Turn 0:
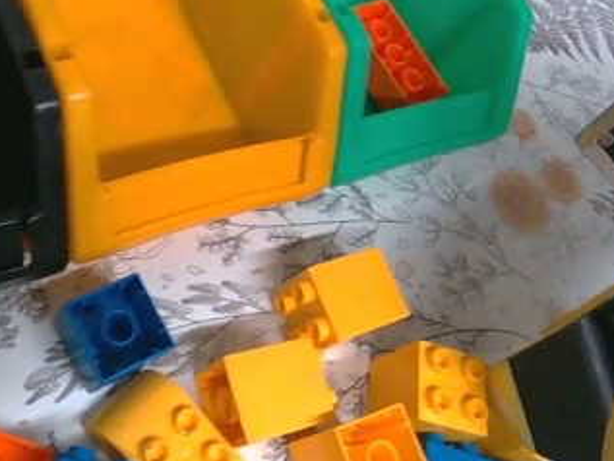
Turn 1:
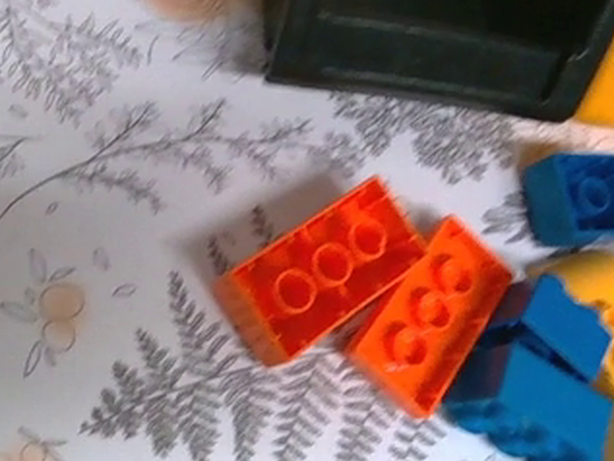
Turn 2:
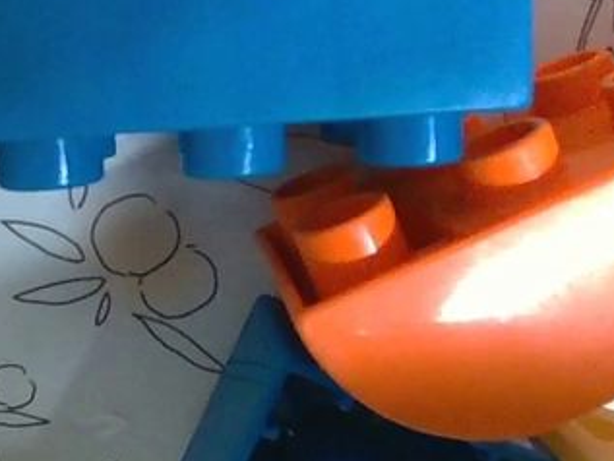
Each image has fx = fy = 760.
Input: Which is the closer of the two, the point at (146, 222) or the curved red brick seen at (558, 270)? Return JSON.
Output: {"estimate": "curved red brick seen at (558, 270)"}
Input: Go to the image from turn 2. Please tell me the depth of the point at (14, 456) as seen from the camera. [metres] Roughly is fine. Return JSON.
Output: {"estimate_m": 0.09}
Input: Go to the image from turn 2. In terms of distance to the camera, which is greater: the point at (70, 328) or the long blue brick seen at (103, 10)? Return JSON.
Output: {"estimate": "point at (70, 328)"}
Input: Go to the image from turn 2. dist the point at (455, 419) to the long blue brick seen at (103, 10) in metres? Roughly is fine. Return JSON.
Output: {"estimate_m": 0.04}
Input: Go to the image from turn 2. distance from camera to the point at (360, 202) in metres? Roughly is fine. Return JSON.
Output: {"estimate_m": 0.07}
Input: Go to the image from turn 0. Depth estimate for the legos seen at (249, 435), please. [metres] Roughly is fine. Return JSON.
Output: {"estimate_m": 0.27}
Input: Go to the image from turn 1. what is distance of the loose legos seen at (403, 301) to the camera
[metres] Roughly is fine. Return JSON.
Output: {"estimate_m": 0.26}
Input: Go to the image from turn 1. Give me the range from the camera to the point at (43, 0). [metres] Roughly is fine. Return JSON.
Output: {"estimate_m": 0.25}
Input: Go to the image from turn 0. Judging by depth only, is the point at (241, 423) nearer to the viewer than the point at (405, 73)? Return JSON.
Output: {"estimate": true}
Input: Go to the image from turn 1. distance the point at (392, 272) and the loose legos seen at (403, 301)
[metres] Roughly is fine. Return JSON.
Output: {"estimate_m": 0.02}
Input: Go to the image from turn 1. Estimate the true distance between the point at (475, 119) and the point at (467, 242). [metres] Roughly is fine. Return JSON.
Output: {"estimate_m": 0.06}
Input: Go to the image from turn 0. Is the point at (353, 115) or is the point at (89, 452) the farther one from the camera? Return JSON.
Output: {"estimate": "point at (353, 115)"}
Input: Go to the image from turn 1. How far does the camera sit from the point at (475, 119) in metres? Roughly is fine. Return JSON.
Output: {"estimate_m": 0.31}
